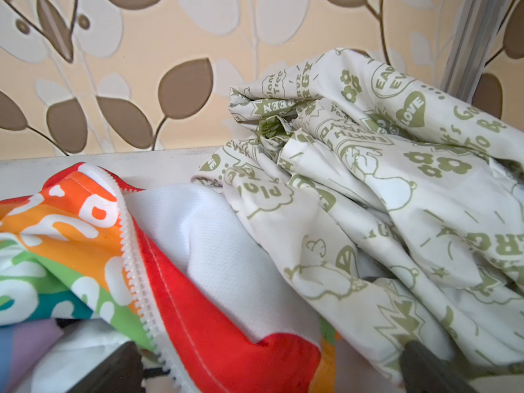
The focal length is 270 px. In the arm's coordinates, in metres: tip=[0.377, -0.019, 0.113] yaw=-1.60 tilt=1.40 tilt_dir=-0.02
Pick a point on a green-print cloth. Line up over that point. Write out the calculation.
Green-print cloth: at (377, 176)
Spot straight below the gripper: (269, 386)
Error right in the picture: about 0.065 m
Error up in the picture: about 0.087 m
Picture right, in the arm's axes = (cos(yaw), sin(yaw)) = (cos(-1.60), sin(-1.60)) = (-0.029, -1.000)
Picture up, in the arm's axes = (-sin(yaw), cos(yaw)) = (1.000, -0.029)
Move = error right * picture right + error up * picture up = 0.065 * (-0.029, -1.000) + 0.087 * (1.000, -0.029) = (0.085, -0.068) m
New position = tip + move = (0.377, -0.019) + (0.085, -0.068) = (0.462, -0.087) m
Distance to move = sqrt(0.085^2 + (-0.068)^2) = 0.109 m
Lined up before moving (within 0.02 m)? 0.109 >= 0.02, so no
